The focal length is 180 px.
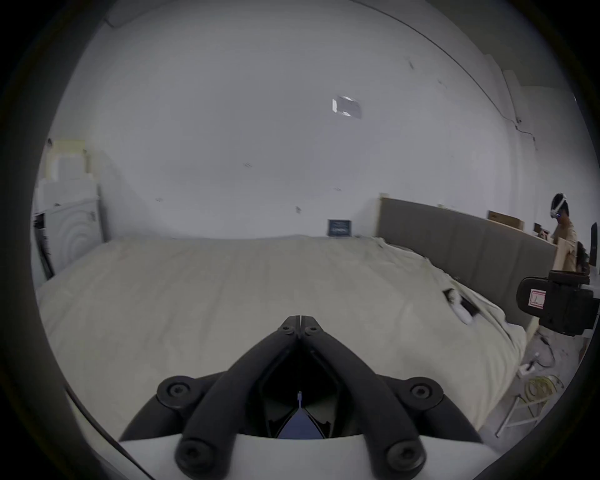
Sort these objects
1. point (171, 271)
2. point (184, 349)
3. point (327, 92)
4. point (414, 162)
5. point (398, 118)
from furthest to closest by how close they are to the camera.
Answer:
point (414, 162) > point (398, 118) > point (327, 92) > point (171, 271) > point (184, 349)

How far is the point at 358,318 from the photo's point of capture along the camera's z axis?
17.05 inches

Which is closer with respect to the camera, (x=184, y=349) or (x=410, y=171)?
(x=184, y=349)

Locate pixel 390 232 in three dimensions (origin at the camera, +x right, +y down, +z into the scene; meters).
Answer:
(0.576, -0.048, 1.042)

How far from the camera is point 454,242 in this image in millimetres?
571

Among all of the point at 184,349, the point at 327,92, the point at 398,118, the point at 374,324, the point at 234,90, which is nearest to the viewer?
the point at 184,349

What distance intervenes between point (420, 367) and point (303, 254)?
68.5cm

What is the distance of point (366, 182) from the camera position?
1.182 meters

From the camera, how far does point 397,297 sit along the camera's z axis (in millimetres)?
516

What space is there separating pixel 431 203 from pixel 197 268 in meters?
1.850

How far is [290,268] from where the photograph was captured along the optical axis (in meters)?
0.708

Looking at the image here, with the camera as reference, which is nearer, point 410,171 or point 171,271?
point 171,271

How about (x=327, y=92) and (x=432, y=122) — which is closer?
(x=327, y=92)

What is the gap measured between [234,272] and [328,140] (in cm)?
98.9

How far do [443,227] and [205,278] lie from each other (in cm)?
100.7

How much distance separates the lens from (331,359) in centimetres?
6.5

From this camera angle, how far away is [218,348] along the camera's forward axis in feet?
1.014

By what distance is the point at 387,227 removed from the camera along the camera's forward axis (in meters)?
1.077

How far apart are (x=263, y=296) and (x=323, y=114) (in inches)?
45.23

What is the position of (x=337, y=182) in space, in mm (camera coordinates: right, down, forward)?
(253, -394, 1148)

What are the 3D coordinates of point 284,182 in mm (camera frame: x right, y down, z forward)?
(-105, -371, 1087)

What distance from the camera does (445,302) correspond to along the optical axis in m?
0.446

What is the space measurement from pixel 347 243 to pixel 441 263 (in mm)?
552
